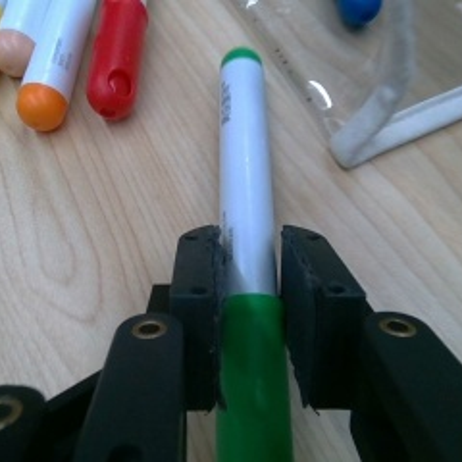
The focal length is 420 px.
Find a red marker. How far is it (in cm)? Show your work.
Position in the image: (102, 87)
Opposite edges: (93, 55), (139, 62)
Size in pixels = sqrt((139 - 93)^2 + (62 - 55)^2) = 47 px
Actual size: about 1.5 cm
Depth = focal length * actual size / size in pixels = 420 * 1.5 / 47 = 13.4 cm
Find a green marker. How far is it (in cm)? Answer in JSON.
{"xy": [253, 430], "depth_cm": 7.7}
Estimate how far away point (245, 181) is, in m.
0.103
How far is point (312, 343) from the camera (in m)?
0.073
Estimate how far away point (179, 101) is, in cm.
14.9
